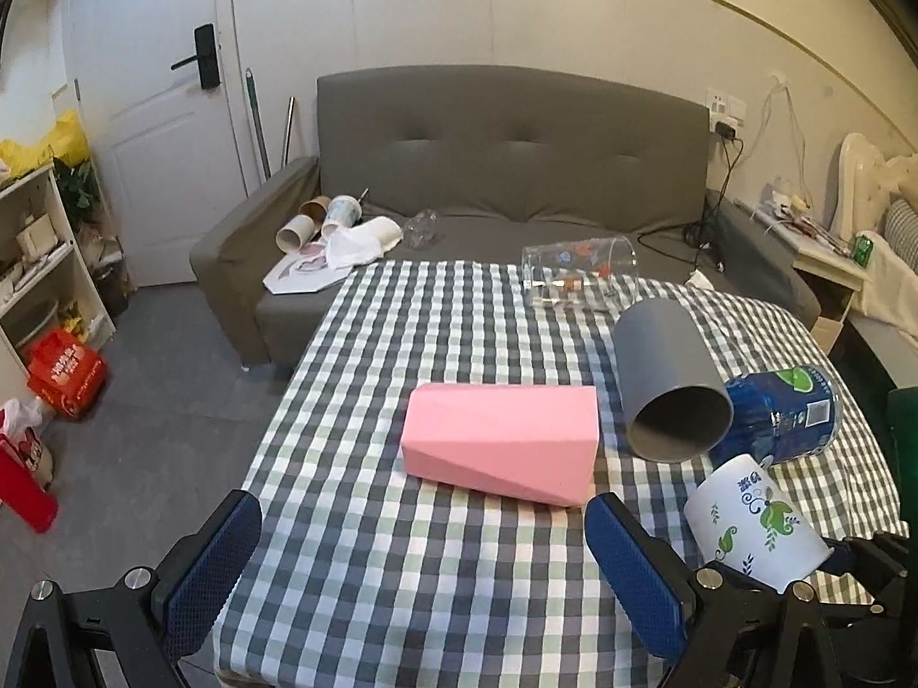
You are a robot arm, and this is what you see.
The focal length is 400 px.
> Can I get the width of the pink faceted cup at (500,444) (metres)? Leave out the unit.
0.057
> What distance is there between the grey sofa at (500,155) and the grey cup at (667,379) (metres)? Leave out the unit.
0.952
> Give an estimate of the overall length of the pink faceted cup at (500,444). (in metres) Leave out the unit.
0.095
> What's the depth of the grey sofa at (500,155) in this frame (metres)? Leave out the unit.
0.921
